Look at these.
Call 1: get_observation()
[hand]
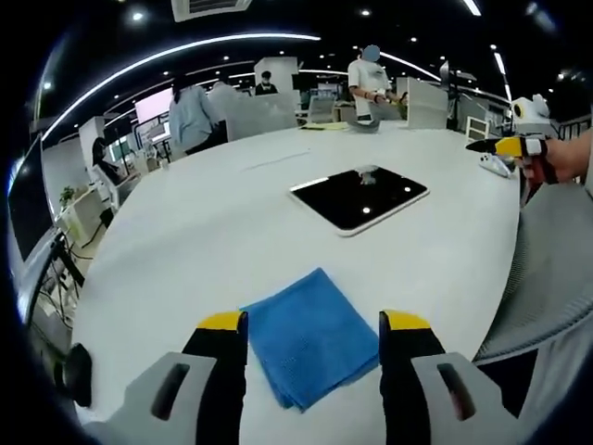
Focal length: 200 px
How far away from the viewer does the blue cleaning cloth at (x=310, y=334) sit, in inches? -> 5.5
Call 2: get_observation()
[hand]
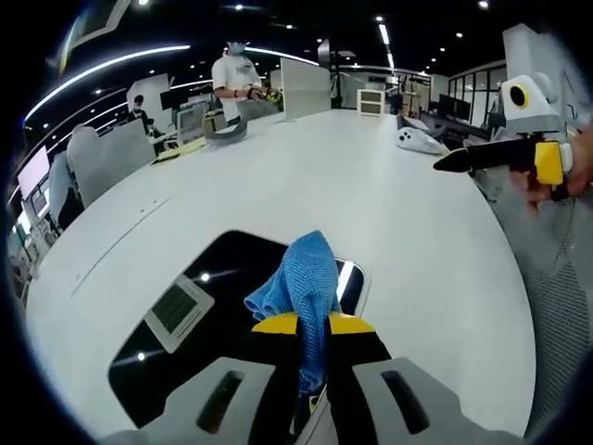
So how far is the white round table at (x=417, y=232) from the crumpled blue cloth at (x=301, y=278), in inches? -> 6.2
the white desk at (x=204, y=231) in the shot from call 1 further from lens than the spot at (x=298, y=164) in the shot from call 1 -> No.
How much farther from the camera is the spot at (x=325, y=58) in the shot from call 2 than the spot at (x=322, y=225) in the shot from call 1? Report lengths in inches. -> 42.2
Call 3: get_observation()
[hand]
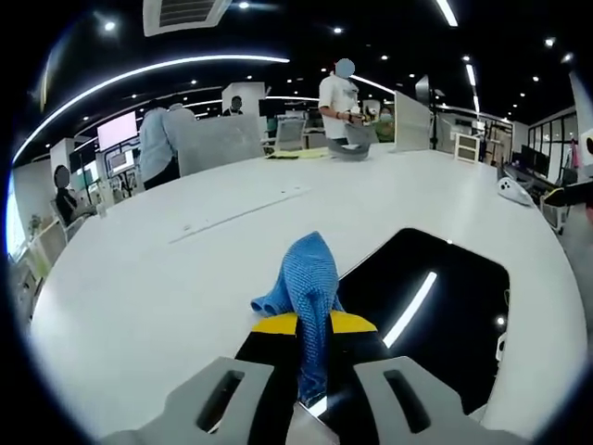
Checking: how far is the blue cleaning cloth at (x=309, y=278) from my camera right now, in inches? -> 4.6
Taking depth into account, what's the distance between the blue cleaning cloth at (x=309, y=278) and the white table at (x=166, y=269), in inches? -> 7.3
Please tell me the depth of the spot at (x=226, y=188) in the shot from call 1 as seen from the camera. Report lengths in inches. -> 16.2
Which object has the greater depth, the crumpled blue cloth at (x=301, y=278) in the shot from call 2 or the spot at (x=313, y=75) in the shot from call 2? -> spot at (x=313, y=75) in the shot from call 2
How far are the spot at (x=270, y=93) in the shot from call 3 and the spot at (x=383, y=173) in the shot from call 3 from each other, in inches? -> 247.5
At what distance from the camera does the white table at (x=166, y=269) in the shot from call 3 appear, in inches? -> 7.3
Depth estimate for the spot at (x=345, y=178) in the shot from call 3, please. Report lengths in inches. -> 18.5
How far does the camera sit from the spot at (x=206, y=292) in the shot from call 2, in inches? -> 5.8
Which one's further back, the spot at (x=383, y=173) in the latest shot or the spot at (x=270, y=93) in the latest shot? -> spot at (x=270, y=93) in the latest shot
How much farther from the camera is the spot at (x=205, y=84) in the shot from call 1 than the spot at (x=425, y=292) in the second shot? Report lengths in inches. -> 158.9
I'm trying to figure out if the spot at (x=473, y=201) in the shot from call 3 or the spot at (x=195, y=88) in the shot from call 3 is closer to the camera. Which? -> spot at (x=473, y=201) in the shot from call 3
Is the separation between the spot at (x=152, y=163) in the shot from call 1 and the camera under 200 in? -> Yes.
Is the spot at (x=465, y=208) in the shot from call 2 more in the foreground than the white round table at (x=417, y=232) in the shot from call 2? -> No.
